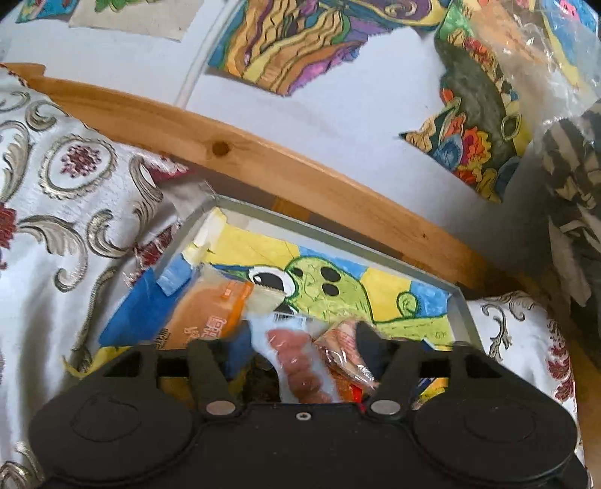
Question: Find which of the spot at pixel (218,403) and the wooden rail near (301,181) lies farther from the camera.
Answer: The wooden rail near (301,181).

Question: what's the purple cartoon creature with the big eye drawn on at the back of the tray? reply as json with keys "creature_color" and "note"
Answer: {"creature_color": "green", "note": "the cartoon creature with the big eye is green, not purple"}

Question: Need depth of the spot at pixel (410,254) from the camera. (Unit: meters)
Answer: About 0.371 m.

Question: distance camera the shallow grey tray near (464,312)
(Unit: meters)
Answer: About 0.329 m.

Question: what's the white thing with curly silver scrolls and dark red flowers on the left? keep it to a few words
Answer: a patterned fabric or cloth

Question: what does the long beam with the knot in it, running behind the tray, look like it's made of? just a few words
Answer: light brown wood

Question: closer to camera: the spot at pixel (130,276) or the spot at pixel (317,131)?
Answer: The spot at pixel (130,276).

